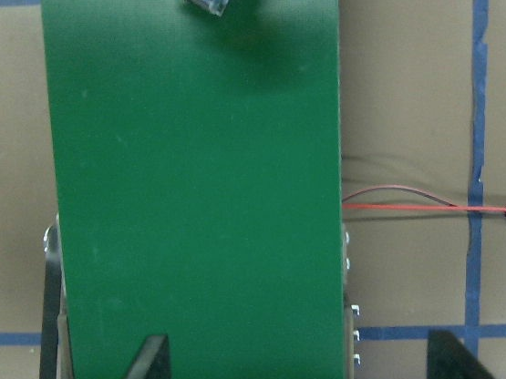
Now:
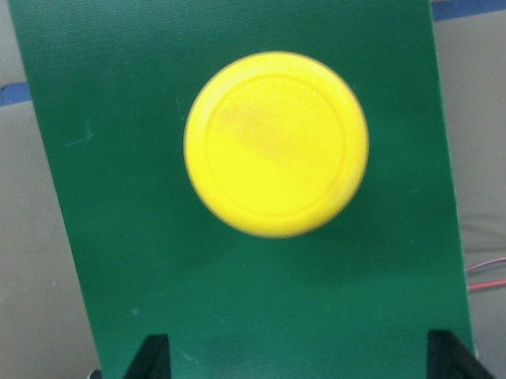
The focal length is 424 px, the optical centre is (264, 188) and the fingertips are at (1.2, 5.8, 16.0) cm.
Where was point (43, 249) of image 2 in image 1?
[31, 127]
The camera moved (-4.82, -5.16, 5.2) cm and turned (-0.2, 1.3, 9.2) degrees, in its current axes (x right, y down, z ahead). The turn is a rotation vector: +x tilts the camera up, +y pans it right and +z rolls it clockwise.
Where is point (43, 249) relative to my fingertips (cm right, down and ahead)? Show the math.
In image 1: (31, 127)
Lens distortion: small
With the camera's turn undone = (31, 127) rotated by (0.2, -1.3, -9.2) degrees = (11, 164)
Disparity in y = 164 - 249 = -85 px
Pixels from centre = 164 - 188 = -24 px
Depth = (focal length * move down - pixels from centre * move ahead) / disparity = (424 * (-5.16) - (-24) * 5.2) / (-85) = (-2187.84 - (-124.8)) / (-85) = -2063.04 / (-85) = 24.3 cm
Right of the camera = (x - centre x) * depth / focal length = (43 - 264) * 24.3 / 424 = -12.7 cm
Down from the camera = (y - centre y) * depth / focal length = (249 - 188) * 24.3 / 424 = 3.5 cm
Offset = (right, down, depth) - fingertips = (-12.7, 3.5, 24.3) - (1.2, 5.8, 16.0) = (-13.9, -2.3, 8.3) cm
Between the fingers? no
